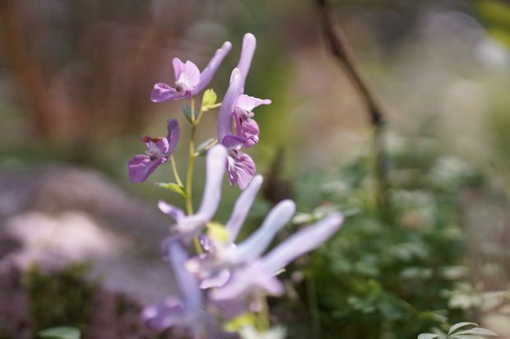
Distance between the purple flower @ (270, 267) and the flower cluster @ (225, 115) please 36mm
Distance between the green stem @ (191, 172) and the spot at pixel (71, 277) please 69mm
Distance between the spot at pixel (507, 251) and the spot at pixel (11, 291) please 150mm
